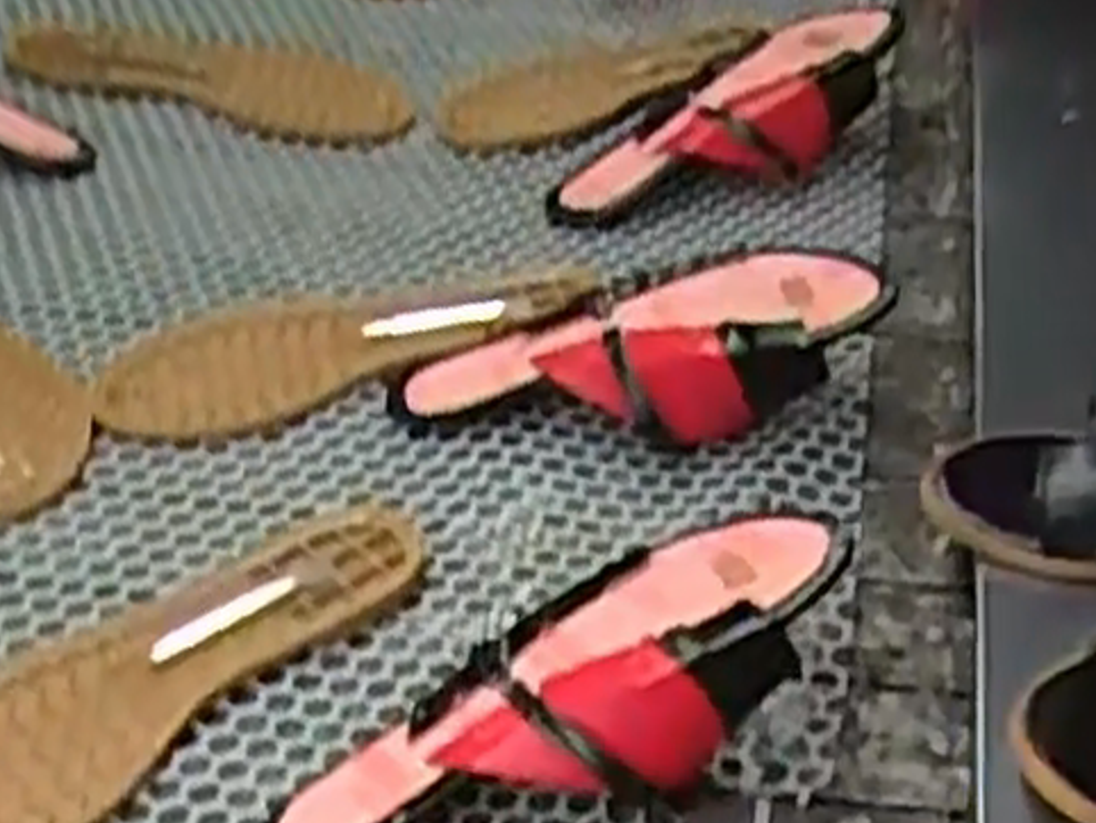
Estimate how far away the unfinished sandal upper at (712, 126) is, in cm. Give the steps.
Edge pixels: (581, 225), (897, 8)
Real size ~ 22.7 cm
Apparent size = sqrt((897 - 581)**2 + (225 - 8)**2) = 383 px
Focal length ~ 1700 px
Distance = focal length * real size / apparent size = 1700 * 22.7 / 383 = 100.8 cm
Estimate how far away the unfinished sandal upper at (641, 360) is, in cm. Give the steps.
Edge pixels: (415, 420), (866, 261)
Real size ~ 23.4 cm
Apparent size = sqrt((866 - 415)**2 + (420 - 261)**2) = 478 px
Distance = focal length * real size / apparent size = 1700 * 23.4 / 478 = 83.2 cm
